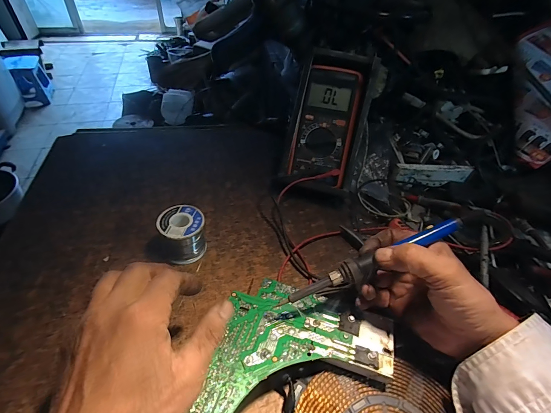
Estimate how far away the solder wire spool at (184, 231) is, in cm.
36.5
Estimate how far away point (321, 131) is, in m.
0.432
